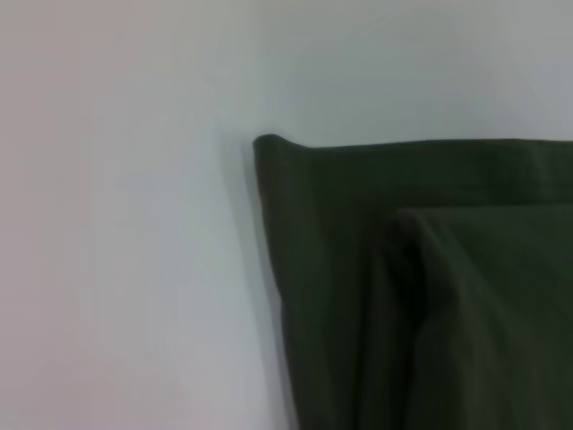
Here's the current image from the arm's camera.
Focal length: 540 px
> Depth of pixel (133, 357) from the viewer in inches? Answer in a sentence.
That's 7.0 inches.
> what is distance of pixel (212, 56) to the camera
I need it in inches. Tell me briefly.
Maybe 9.0 inches.
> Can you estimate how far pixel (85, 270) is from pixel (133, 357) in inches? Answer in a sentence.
My estimate is 1.3 inches.
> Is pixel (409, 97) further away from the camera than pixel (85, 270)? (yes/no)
yes
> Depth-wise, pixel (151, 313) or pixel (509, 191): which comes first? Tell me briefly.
Pixel (151, 313).
